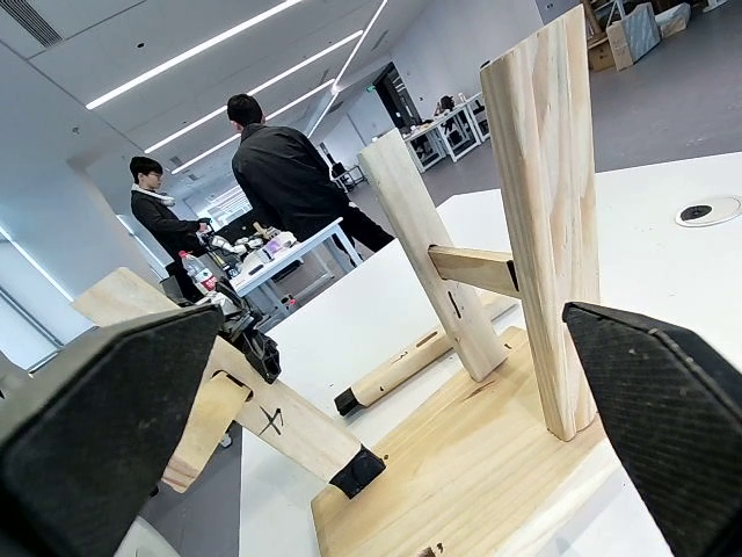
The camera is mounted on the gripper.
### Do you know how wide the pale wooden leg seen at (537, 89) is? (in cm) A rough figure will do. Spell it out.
four centimetres

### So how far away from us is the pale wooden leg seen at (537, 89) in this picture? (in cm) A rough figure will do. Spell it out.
thirteen centimetres

